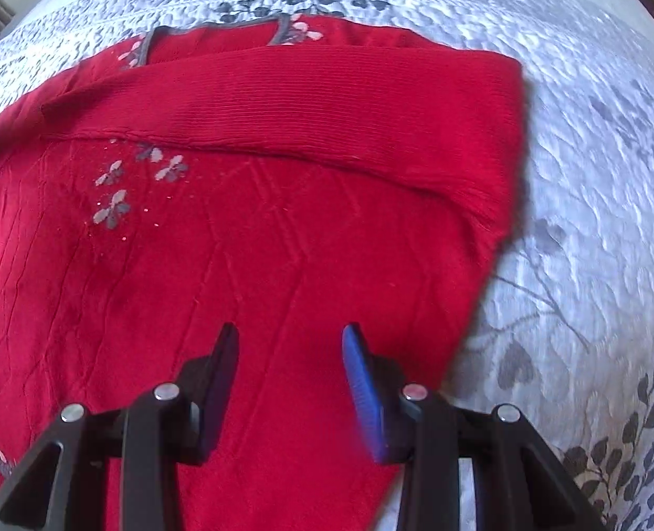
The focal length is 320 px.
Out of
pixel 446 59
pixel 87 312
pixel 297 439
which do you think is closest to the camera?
pixel 297 439

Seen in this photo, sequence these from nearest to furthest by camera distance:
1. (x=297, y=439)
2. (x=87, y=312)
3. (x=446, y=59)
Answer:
(x=297, y=439), (x=87, y=312), (x=446, y=59)

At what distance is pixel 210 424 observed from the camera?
7.3cm

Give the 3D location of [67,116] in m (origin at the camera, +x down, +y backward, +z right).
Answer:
(-0.146, -0.214, -0.249)

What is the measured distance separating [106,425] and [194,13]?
1.315 feet

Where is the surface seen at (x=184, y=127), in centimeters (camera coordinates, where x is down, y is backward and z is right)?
(-9.7, -19.5, -9.8)

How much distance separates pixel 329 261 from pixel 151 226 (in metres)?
0.113

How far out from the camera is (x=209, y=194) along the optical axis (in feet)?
0.600

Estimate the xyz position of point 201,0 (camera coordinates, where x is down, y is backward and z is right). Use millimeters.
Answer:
(-322, -271, -141)

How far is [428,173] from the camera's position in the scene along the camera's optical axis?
16.9cm

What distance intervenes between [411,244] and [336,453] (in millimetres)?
108

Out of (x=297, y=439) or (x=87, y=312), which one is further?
(x=87, y=312)

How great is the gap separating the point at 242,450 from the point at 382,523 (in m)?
0.080

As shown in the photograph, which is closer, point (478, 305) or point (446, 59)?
point (478, 305)

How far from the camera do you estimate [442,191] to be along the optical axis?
0.542 feet

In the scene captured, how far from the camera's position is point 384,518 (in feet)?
0.395

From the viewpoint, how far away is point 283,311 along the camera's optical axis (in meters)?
0.157

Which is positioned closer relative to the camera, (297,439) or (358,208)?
(297,439)

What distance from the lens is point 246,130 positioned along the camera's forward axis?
0.625ft

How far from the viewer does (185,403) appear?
0.072 metres

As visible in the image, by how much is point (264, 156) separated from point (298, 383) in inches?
5.23

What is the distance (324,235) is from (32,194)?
0.266m

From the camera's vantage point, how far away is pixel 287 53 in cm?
21.2
